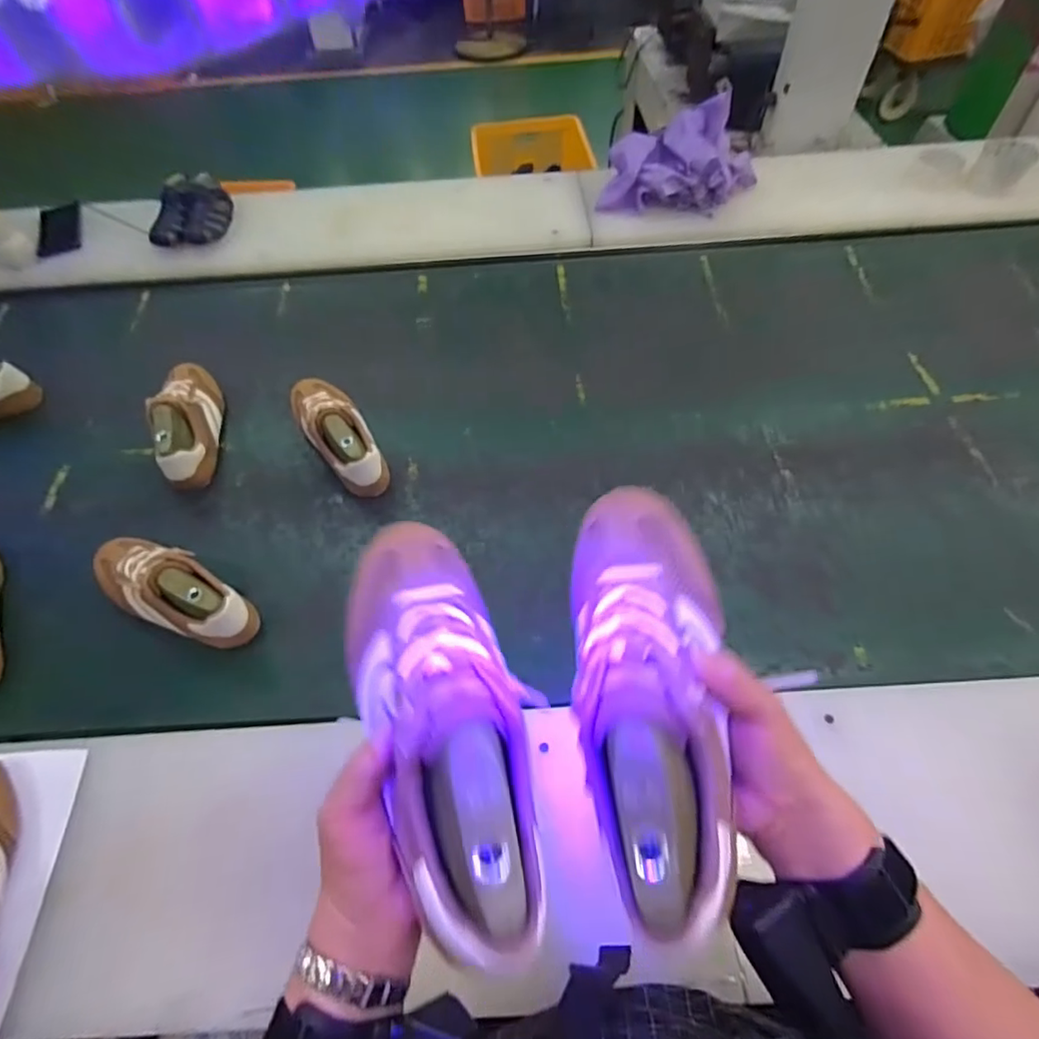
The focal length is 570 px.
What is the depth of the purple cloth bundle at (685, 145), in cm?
109.7
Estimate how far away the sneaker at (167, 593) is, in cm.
69.6
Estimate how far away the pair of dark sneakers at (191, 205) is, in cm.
108.4
